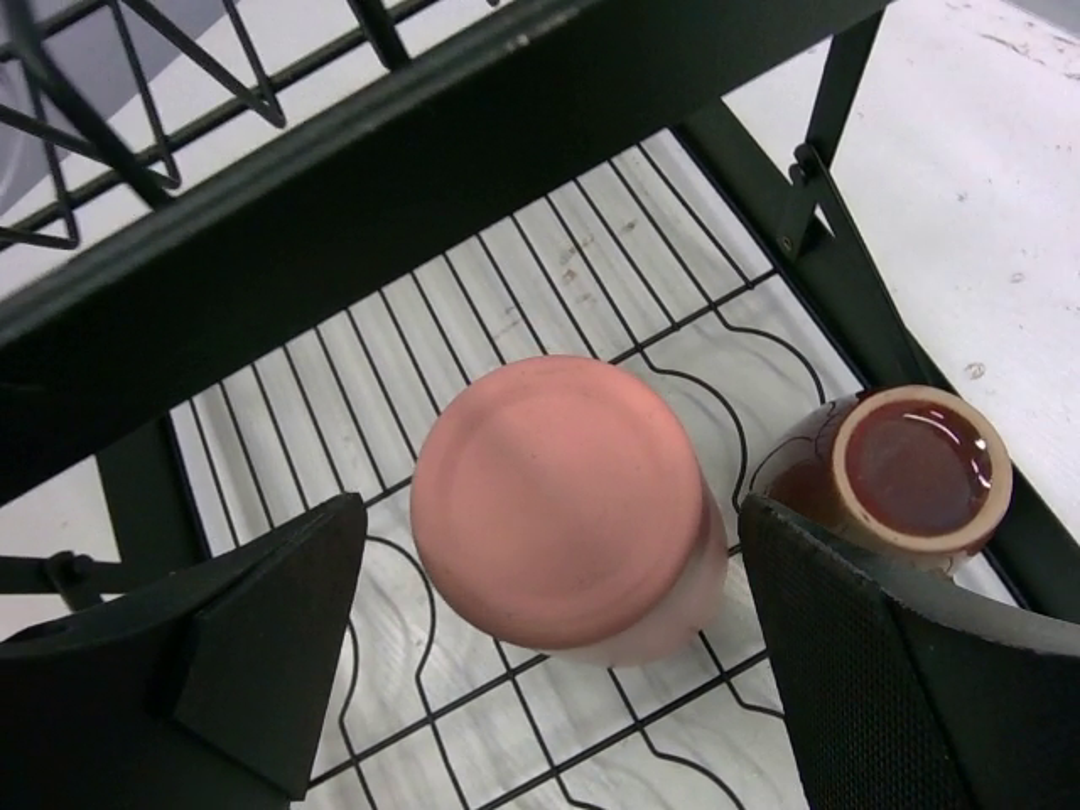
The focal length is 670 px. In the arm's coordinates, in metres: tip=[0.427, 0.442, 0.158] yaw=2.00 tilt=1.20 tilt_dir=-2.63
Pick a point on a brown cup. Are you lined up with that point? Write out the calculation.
Brown cup: pixel (901, 471)
Going straight down, the gripper lands at: (547, 495)
Gap right in the image ~ 0.084 m
Gap up in the image ~ 0.009 m
Image right, in the arm's axes = (cos(yaw), sin(yaw)) = (cos(2.00), sin(2.00)) = (-0.416, 0.909)
Image up, in the arm's axes = (-sin(yaw), cos(yaw)) = (-0.909, -0.416)
Move = gap right * image right + gap up * image up = 0.084 * (-0.416, 0.909) + 0.009 * (-0.909, -0.416) = (-0.043, 0.073) m
Goal = tip + move = (0.427, 0.442) + (-0.043, 0.073) = (0.384, 0.515) m
Length of the move = sqrt((-0.043)**2 + 0.073**2) = 0.085 m
Lined up (within 0.02 m)? 0.085 >= 0.02, so no
